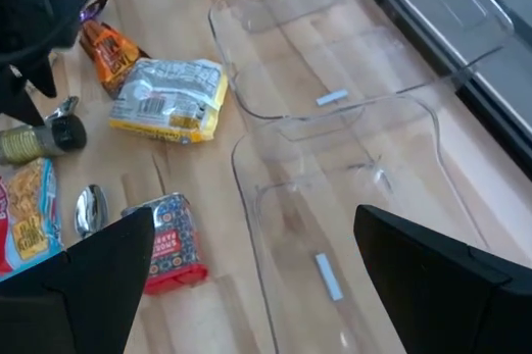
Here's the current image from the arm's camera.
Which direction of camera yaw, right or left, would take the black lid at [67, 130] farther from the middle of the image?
Right

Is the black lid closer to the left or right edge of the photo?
Left

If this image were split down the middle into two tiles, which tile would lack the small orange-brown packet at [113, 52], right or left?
Right

